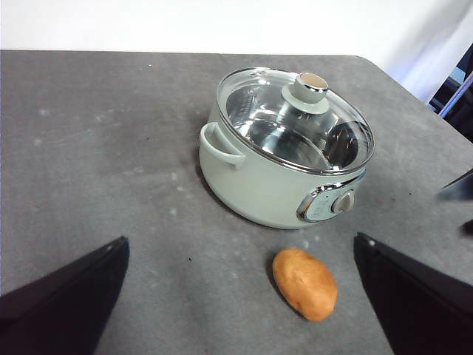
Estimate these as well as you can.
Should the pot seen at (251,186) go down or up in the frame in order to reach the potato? down
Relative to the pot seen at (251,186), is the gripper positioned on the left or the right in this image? left
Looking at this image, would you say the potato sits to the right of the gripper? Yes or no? yes
